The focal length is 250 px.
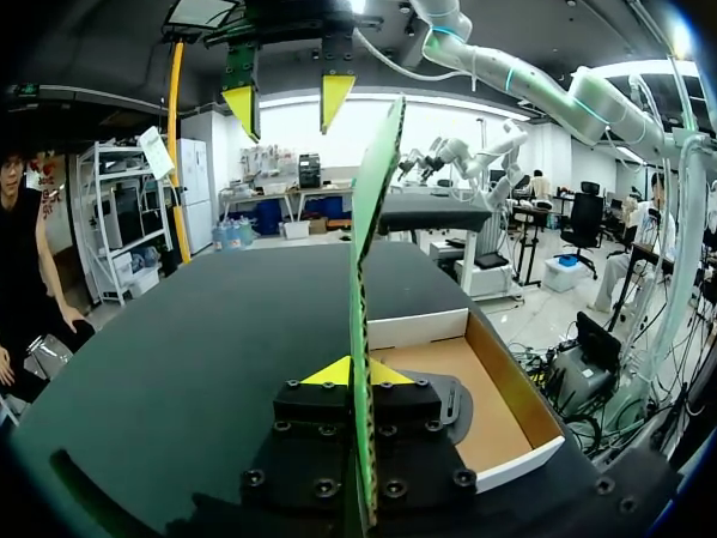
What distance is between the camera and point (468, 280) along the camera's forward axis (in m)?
1.55

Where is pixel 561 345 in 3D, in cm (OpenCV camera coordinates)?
(125.1, 47.5, 112.9)

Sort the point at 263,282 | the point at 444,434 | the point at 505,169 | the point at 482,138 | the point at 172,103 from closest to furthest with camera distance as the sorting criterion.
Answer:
the point at 444,434
the point at 263,282
the point at 172,103
the point at 505,169
the point at 482,138

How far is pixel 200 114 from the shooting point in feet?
11.37

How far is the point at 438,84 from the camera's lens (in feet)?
12.38

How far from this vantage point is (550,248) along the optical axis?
3.17 meters

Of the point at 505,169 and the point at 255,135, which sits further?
the point at 505,169

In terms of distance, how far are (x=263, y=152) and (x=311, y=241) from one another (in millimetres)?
2320

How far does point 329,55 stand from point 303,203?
4.43m

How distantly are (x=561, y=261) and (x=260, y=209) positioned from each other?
4570 millimetres

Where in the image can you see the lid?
[376,215]

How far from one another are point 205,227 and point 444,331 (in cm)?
454.9

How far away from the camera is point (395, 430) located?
0.06 metres

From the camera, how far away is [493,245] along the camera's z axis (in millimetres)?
1843

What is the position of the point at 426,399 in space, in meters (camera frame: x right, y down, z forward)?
(0.023, 0.043, 0.074)

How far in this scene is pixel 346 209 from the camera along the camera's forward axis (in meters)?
4.49

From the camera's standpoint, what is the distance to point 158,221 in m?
2.75

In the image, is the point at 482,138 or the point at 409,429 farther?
the point at 482,138
